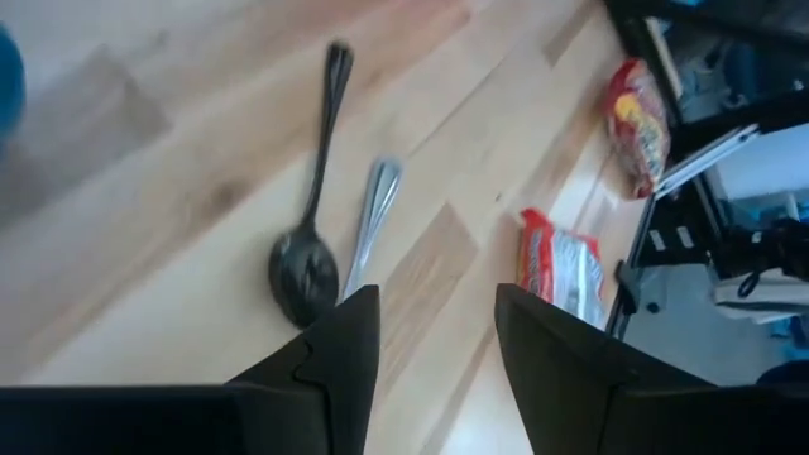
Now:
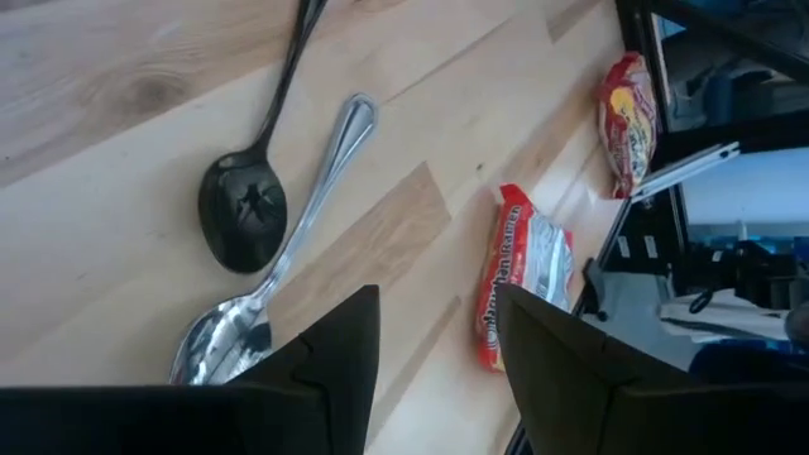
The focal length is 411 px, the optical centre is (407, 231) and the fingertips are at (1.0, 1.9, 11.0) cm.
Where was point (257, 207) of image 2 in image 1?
[316, 278]
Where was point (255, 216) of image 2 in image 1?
[316, 287]
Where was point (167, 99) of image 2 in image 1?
[234, 199]
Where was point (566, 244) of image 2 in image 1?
[592, 254]
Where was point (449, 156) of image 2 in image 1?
[469, 191]
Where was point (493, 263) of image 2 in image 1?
[523, 284]
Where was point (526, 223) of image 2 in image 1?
[549, 242]
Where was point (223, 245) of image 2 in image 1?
[292, 310]
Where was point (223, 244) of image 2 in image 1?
[291, 309]
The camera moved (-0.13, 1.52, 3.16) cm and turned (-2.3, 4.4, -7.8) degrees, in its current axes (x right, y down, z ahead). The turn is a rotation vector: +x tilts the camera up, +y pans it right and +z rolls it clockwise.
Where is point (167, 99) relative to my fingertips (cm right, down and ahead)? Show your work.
Same point in image 1: (234, 199)
Lens distortion: small
With the camera's turn undone = (234, 199) rotated by (2.3, -4.4, 7.8) degrees = (202, 155)
Shift in y = 155 - 99 = 56 px
Pixels from centre = 155 - 231 = -76 px
Depth = (focal length × move down - pixels from centre × move ahead) / shift = (411 × 1.52 - (-76) × 3.16) / 56 = (624.72 - (-240.16)) / 56 = 864.88 / 56 = 15.4 cm
Right of the camera = (x - centre x) × depth / focal length = (167 - 407) × 15.4 / 411 = -9.0 cm
Down from the camera = (y - centre y) × depth / focal length = (99 - 231) × 15.4 / 411 = -4.9 cm
Offset = (right, down, depth) - fingertips = (-9.0, -4.9, 15.4) - (1.0, 1.9, 11.0) = (-10.0, -6.8, 4.4) cm
Would the fingertips close on that exact spot? no
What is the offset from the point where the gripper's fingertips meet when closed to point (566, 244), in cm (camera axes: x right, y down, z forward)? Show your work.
Same point in image 1: (592, 254)
Lens distortion: small
With the camera's turn undone = (592, 254) rotated by (2.3, -4.4, 7.8) degrees = (551, 259)
Shift in x = 551 - 566 = -15 px
Pixels from centre = 551 - 407 = 144 px
Depth = (focal length × move right - pixels from centre × move ahead) / shift = (411 × (-0.13) - 144 × 3.16) / (-15) = (-53.43 - 455.04) / (-15) = -508.47 / (-15) = 33.9 cm
Right of the camera ≈ 13.3 cm
Down from the camera ≈ 1.1 cm
Offset = (right, down, depth) - fingertips = (13.3, 1.1, 33.9) - (1.0, 1.9, 11.0) = (12.3, -0.8, 22.9) cm
Would the fingertips close on that exact spot? no
